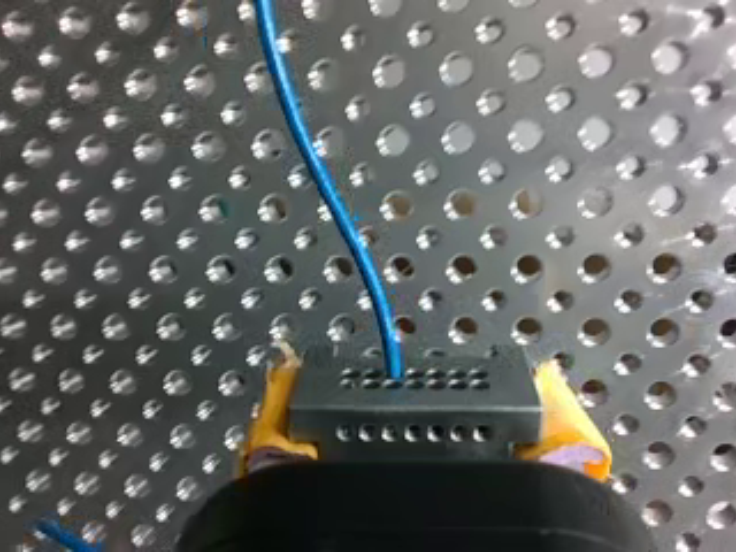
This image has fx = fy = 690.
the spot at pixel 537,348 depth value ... 0.217 m
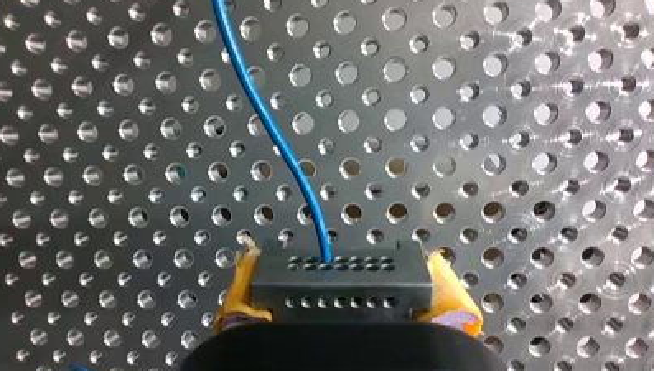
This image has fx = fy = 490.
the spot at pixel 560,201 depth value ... 0.207 m
